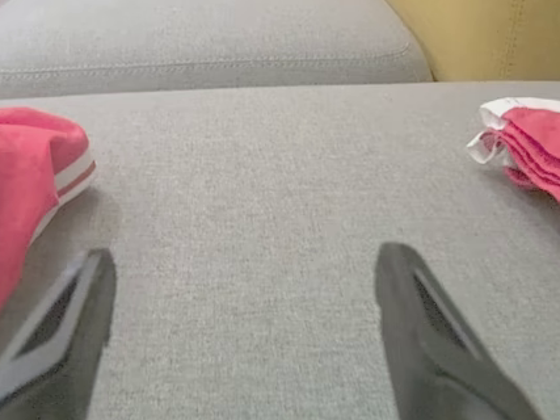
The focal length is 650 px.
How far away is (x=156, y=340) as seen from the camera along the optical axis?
0.244m

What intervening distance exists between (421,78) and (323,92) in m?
0.288

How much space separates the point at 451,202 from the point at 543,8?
1.252 feet

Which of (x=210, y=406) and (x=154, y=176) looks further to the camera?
(x=154, y=176)

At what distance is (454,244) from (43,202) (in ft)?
0.595

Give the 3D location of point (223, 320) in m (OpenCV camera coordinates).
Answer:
(-0.022, 0.044, 0.253)

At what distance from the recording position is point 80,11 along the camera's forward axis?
76.5 centimetres

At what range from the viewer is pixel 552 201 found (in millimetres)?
333

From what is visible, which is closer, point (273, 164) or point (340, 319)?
point (340, 319)

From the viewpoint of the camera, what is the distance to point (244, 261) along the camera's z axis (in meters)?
0.283

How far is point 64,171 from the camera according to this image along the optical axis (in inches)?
11.51

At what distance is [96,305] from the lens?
0.096 m

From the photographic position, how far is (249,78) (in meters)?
0.702

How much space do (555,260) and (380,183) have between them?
93mm

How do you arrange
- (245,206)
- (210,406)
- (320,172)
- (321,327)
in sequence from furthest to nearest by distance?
(320,172)
(245,206)
(321,327)
(210,406)

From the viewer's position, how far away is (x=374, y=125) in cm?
41.6

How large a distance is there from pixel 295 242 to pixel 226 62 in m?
0.430

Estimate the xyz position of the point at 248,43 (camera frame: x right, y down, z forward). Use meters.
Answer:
(-0.035, -0.180, 0.701)

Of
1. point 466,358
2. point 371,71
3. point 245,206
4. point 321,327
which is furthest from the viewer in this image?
point 371,71

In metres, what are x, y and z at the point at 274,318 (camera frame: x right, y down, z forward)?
(-0.002, 0.043, 0.256)

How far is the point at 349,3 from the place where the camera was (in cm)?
83.1

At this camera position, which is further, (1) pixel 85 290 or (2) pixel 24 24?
(2) pixel 24 24

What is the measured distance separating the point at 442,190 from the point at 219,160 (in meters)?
0.121
